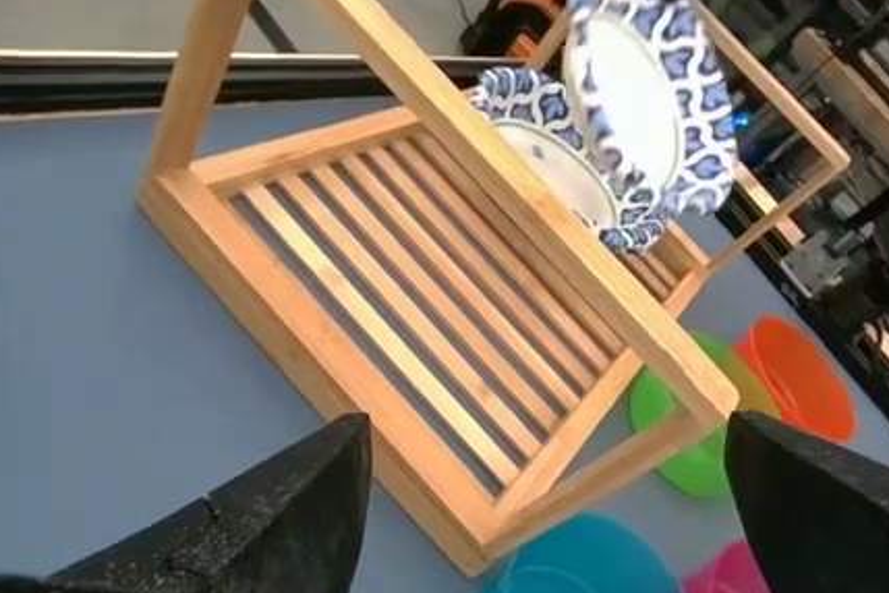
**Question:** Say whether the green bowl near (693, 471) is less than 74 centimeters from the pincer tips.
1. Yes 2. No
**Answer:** 1

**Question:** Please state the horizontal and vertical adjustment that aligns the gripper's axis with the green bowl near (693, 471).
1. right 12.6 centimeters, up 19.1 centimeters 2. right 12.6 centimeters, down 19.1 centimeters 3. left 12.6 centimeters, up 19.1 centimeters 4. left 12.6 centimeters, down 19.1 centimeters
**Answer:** 2

